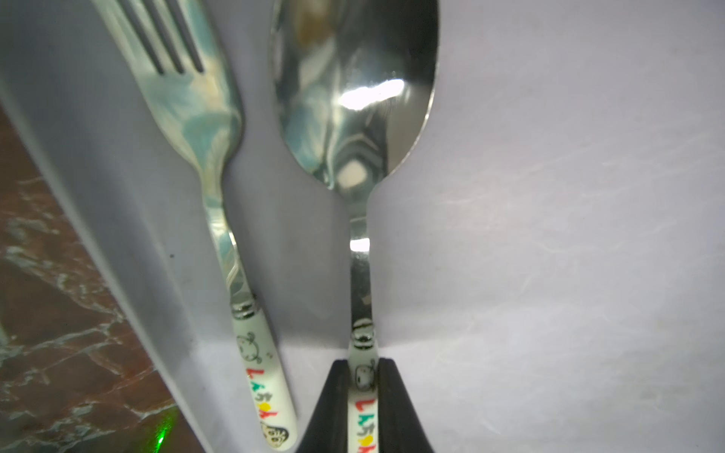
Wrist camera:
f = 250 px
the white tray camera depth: 8.7 cm
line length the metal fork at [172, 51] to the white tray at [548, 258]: 12.2 cm
